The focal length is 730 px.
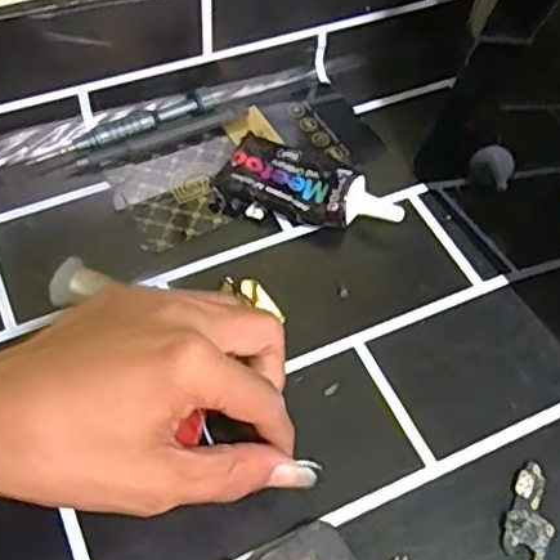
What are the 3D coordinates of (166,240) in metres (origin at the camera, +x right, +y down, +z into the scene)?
(-0.061, -0.021, 0.390)

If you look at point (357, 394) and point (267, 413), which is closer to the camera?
point (267, 413)

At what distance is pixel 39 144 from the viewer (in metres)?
0.408

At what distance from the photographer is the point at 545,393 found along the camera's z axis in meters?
0.357

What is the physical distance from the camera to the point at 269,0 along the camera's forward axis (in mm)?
411

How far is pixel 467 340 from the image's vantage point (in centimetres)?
37.1

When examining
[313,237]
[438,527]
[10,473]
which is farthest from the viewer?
[313,237]

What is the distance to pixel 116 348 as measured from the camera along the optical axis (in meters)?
0.256

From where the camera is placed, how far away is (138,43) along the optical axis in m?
0.390

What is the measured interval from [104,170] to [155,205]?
37 mm

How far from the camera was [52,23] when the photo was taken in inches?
14.01

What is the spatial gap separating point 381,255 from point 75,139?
18.4 cm

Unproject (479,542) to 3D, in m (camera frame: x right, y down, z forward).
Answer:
(0.083, 0.108, 0.316)

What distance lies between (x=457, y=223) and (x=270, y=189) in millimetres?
104

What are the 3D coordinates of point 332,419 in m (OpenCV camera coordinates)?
(0.024, 0.063, 0.341)

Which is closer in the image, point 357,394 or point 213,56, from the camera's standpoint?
point 357,394

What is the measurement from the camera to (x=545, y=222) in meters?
0.527

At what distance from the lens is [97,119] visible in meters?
0.419

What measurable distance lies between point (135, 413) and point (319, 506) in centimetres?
10.7

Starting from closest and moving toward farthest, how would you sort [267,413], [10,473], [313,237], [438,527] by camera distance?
[10,473] → [267,413] → [438,527] → [313,237]

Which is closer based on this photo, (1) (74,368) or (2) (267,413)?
(1) (74,368)

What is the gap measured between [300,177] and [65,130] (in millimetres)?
138

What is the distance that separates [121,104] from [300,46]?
117 millimetres
